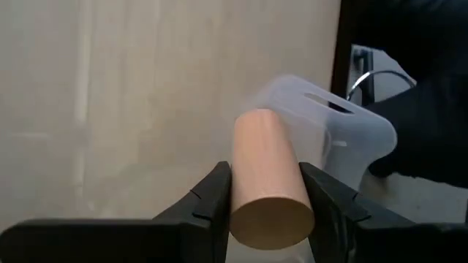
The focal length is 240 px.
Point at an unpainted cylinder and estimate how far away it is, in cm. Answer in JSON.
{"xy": [272, 223], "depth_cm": 7.9}
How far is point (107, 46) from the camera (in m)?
0.23
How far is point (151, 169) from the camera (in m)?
0.25
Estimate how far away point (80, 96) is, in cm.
22.5
